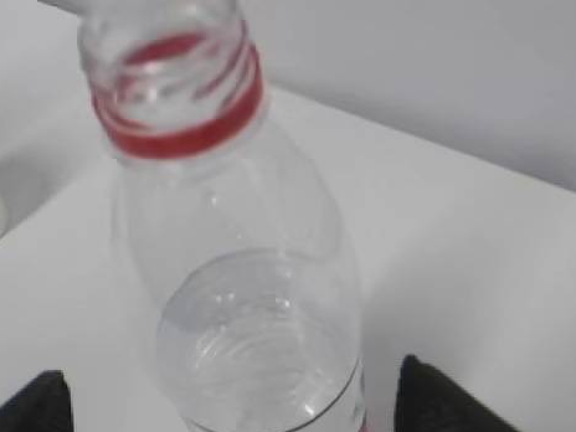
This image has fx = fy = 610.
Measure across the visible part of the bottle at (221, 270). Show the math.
Physical size ≈ 14.0 cm
Edges: (122, 288), (351, 247)
Size in pixels = √((351 - 122)² + (288 - 247)²) = 233 px
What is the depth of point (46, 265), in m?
0.395
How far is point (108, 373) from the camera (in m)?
0.337
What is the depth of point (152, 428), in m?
0.312
